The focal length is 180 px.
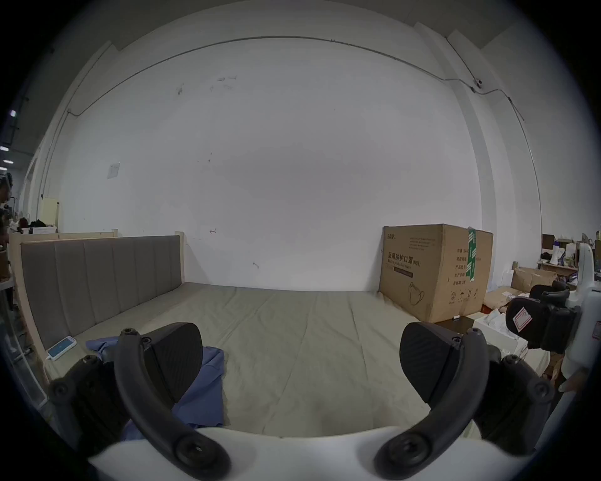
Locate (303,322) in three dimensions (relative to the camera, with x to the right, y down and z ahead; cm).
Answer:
(1.1, 36.6, 75.1)

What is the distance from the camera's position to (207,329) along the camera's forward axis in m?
0.598

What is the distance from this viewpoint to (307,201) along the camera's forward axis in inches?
48.04

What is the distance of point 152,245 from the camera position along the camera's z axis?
81.2 centimetres

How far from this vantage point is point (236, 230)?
47.22 inches

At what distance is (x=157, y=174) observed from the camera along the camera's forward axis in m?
1.133

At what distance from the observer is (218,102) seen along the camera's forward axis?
1139 millimetres

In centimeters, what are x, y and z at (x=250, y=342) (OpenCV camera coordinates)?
(-18.1, 36.5, 56.3)

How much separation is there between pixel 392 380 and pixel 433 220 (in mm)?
1400

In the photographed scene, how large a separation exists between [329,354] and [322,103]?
1.675m

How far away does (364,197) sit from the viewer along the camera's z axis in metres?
1.241

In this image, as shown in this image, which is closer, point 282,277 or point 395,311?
point 395,311

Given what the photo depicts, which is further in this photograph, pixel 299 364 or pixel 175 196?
pixel 175 196

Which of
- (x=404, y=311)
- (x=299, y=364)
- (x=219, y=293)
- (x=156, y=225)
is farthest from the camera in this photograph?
(x=156, y=225)

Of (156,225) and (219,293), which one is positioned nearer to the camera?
(219,293)

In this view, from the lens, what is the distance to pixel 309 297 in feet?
3.530

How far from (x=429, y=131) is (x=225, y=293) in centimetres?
225.8

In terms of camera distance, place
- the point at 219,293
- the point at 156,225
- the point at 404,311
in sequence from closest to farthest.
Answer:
the point at 404,311
the point at 219,293
the point at 156,225

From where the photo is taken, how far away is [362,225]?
125.0 cm

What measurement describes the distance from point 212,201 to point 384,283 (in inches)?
54.88

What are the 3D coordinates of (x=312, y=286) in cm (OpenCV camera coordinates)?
(8.7, 32.2, 124.5)

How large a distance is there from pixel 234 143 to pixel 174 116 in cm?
78.6

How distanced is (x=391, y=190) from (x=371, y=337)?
3.607ft
